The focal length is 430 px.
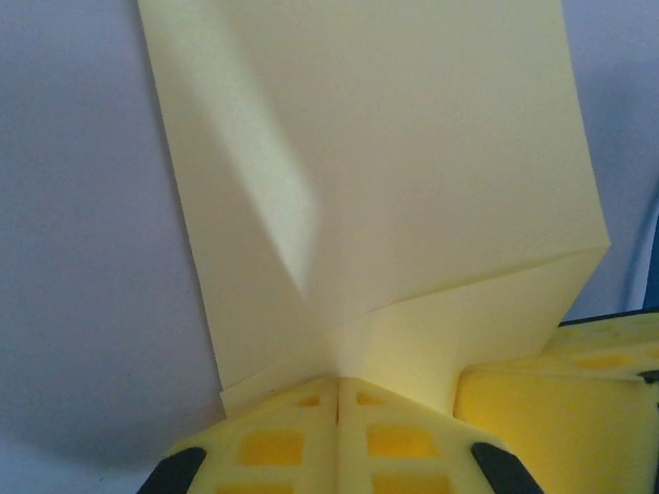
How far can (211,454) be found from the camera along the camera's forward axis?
62 millimetres

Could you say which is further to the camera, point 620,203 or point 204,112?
point 620,203

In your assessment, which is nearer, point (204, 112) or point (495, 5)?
point (204, 112)

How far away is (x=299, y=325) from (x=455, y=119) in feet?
0.19

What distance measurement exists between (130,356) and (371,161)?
0.06 metres

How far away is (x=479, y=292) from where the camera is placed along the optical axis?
4.30 inches

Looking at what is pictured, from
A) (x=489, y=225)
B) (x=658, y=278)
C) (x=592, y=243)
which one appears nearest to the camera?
(x=489, y=225)

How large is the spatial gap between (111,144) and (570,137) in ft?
0.39

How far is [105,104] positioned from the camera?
2.36 inches

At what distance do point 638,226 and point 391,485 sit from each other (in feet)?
0.51

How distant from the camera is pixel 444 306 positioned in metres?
0.10

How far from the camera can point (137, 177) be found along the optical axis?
6.4 centimetres

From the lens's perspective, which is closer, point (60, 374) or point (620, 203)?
point (60, 374)

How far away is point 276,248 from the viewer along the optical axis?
0.08 meters

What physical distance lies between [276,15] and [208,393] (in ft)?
0.22

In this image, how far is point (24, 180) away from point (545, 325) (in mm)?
130

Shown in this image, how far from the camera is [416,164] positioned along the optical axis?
92 millimetres

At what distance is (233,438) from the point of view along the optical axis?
6.7 cm

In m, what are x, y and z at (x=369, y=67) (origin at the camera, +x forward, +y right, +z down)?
(0.082, 0.008, -0.035)

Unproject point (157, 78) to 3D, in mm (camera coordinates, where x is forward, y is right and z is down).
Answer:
(63, -25, -25)

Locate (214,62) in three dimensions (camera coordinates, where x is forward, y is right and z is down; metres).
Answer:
(0.067, -0.018, -0.029)

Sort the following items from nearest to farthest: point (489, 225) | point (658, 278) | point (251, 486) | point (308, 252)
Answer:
1. point (251, 486)
2. point (308, 252)
3. point (489, 225)
4. point (658, 278)

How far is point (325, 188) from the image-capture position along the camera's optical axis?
3.18 inches
